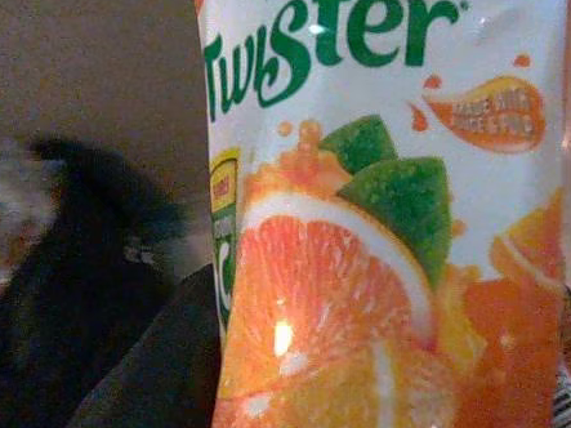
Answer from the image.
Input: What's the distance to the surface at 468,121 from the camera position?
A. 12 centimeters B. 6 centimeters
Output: B.
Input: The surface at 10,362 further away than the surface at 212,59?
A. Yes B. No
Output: A.
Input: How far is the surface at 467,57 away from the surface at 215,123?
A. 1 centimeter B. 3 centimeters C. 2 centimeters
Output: B.
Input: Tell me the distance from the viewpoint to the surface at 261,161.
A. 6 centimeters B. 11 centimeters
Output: A.
